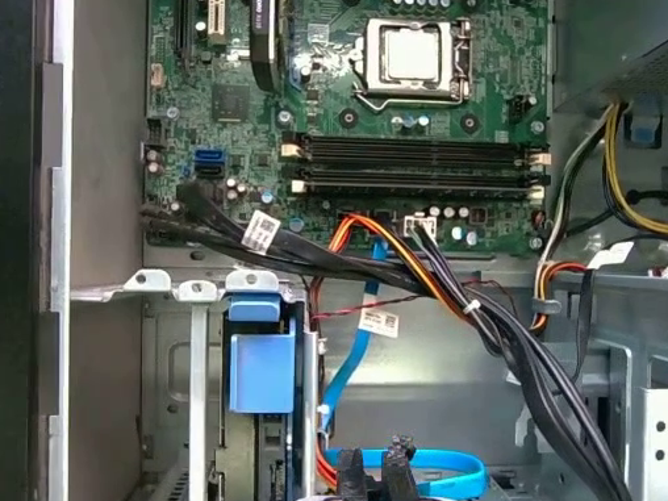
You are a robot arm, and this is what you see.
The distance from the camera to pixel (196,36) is 31 cm.
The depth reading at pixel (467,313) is 26 cm.
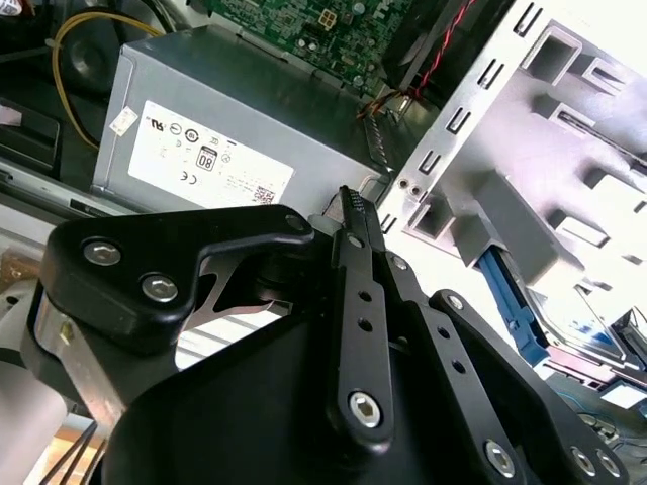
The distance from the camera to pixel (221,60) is 23 cm.
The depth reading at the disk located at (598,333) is 31 cm.
